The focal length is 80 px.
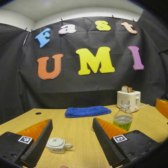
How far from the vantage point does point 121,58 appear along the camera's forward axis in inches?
27.77

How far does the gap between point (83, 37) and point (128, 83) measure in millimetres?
720

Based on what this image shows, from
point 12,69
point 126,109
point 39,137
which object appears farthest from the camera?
point 12,69

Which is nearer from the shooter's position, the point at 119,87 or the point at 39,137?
the point at 39,137

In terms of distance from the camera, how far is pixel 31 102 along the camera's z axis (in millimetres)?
771

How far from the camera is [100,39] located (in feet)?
2.459

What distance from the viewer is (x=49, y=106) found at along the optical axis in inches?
29.78

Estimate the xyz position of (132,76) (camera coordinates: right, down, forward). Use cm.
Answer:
(48.5, -8.2, 68.9)

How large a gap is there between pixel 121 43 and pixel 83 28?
0.503 m

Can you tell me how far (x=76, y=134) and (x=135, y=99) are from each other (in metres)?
0.469

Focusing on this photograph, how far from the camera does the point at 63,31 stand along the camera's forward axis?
818 millimetres

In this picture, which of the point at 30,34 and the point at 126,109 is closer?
the point at 126,109

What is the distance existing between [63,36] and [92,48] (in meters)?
0.415

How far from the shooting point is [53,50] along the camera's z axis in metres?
0.819

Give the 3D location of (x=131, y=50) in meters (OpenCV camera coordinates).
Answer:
(0.517, -0.388, 0.667)

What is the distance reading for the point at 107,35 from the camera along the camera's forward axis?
73.8 centimetres

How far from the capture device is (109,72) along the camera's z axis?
0.726 m
